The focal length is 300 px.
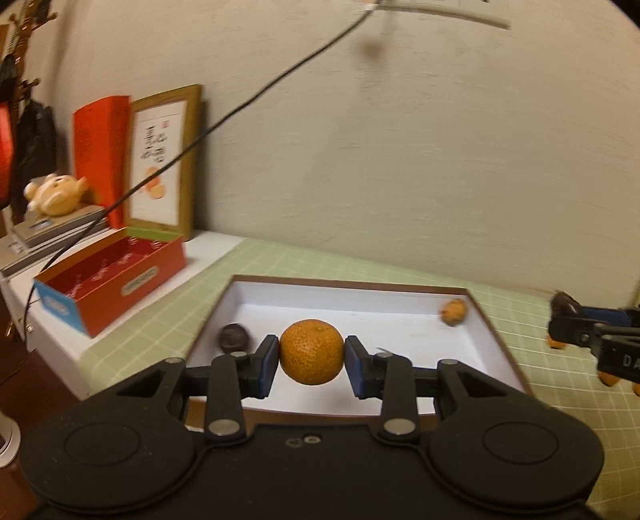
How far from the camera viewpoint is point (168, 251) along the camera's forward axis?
454 millimetres

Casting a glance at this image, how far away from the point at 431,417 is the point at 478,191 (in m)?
0.41

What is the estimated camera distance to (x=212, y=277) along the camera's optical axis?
1.564 ft

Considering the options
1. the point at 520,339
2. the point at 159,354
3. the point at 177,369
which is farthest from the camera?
the point at 520,339

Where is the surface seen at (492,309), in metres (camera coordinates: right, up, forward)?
(0.289, -0.063, 0.420)

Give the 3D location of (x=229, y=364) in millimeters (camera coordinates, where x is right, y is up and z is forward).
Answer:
(-29, -32, 97)

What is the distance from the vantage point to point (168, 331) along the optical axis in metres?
0.35

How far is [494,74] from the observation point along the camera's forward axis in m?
0.36

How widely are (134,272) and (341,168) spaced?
0.40 meters

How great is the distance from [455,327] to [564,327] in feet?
0.75

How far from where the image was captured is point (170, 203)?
61.1cm

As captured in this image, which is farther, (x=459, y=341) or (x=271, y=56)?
(x=271, y=56)

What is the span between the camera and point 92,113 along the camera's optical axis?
56.3cm

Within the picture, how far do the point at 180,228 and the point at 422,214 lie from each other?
0.51 m

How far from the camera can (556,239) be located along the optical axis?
426 mm

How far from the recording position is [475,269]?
515 millimetres

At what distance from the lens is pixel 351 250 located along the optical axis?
593mm

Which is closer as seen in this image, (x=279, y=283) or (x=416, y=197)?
(x=279, y=283)

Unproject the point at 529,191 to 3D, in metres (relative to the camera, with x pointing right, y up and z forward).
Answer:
(0.386, 0.144, 0.418)

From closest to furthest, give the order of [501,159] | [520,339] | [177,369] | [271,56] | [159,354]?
[177,369] < [159,354] < [520,339] < [501,159] < [271,56]

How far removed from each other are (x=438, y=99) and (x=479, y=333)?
38.1cm

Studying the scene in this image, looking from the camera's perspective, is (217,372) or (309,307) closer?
(217,372)

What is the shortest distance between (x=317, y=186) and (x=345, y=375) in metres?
0.38
